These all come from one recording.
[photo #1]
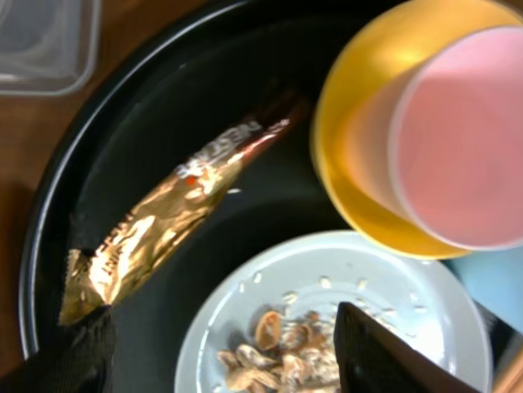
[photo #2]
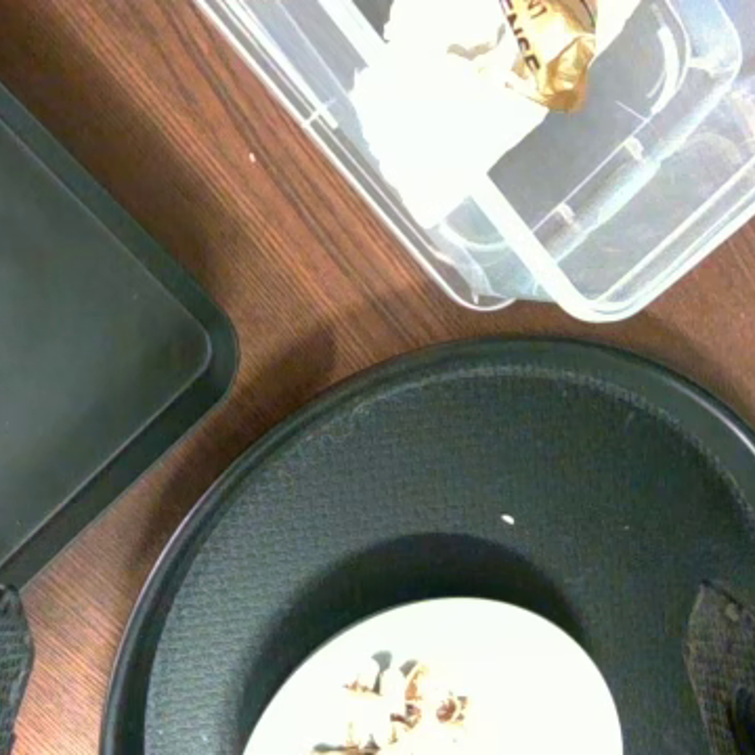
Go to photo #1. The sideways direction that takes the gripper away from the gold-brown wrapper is right.
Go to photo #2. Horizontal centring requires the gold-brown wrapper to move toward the left.
